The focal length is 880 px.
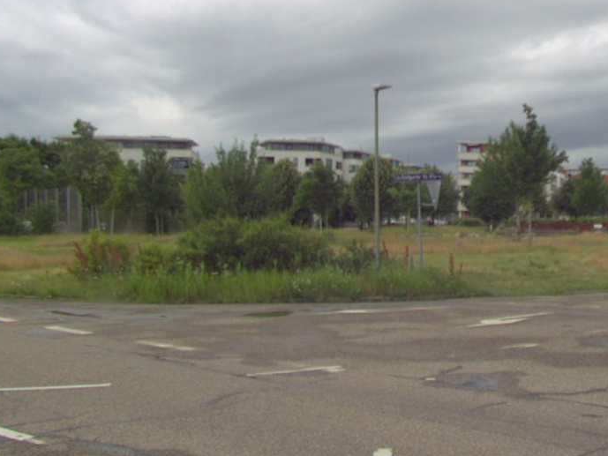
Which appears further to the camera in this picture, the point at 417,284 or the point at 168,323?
the point at 417,284

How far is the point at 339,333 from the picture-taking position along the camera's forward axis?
13.5 metres

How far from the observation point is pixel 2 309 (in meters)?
20.0

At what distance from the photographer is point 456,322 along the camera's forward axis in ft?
48.7

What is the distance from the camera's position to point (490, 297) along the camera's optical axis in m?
21.2

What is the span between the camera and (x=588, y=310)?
16.7 meters

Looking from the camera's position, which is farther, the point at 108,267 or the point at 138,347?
the point at 108,267

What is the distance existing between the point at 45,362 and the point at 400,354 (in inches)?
170

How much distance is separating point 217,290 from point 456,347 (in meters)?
10.7

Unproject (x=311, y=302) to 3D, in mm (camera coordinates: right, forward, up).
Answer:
(213, 20968, -1708)

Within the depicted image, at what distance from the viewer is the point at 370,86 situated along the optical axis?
74.2ft

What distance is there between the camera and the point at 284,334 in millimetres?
13821

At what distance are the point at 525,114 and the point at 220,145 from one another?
65.3 feet

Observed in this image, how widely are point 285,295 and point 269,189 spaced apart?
5883mm

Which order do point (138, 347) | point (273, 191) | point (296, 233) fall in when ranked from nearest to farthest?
point (138, 347) → point (296, 233) → point (273, 191)

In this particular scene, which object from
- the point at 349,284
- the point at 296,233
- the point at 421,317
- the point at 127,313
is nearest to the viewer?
the point at 421,317

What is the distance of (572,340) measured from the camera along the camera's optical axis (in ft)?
39.4

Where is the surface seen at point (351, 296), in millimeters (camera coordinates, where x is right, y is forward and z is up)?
(1190, 21011, -1595)

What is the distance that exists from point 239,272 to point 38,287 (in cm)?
525

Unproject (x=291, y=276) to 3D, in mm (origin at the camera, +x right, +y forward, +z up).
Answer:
(-247, 21940, -1172)

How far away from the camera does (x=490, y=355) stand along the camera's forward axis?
10.7 m

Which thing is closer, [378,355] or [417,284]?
[378,355]

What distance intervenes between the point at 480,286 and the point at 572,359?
43.5ft
